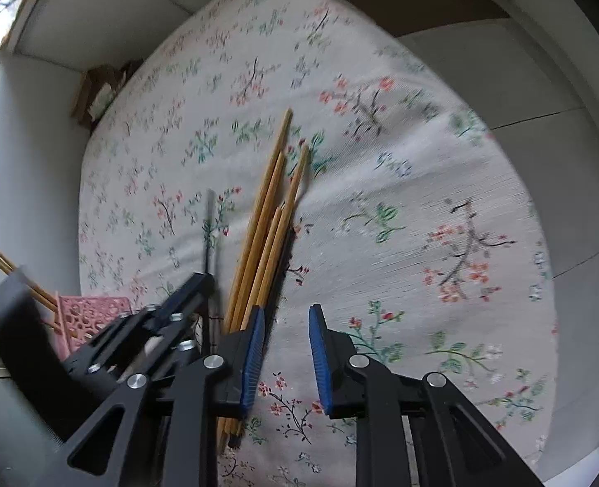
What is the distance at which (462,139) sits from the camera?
0.383ft

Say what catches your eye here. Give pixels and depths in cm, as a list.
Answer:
- tabletop (436, 177): 12.3 cm

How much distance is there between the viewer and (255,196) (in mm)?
180

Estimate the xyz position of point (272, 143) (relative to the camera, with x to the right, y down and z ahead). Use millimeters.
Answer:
(-19, -74, 177)

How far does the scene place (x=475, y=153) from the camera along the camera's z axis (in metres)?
0.113

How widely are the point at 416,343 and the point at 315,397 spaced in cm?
7.4

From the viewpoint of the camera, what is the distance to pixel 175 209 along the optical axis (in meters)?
0.223

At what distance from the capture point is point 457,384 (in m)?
0.104

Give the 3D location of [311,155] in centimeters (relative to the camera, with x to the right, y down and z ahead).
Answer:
(0.8, -5.8, 16.1)

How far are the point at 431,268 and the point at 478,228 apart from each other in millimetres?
34

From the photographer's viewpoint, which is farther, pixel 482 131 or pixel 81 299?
pixel 81 299

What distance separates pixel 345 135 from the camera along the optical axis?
0.151 meters

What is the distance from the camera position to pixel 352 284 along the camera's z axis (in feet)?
0.464

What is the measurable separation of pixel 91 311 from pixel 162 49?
16.01 inches

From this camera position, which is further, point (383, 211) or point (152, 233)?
point (152, 233)

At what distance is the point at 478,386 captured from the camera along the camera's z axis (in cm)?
9.8

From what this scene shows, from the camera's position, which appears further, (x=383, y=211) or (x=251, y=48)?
(x=251, y=48)

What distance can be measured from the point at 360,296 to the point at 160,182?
23.0cm
